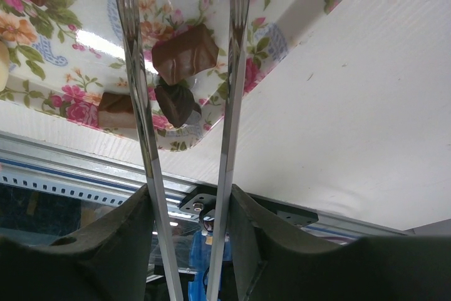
If I flick the flowered tray at (52, 37) sideways toward whichever left-or-right border of the image is farthest, does it go right or left?
right
After rotating the image 180 degrees, would the dark heart be shown higher than the brown block at (184, 53)?
yes
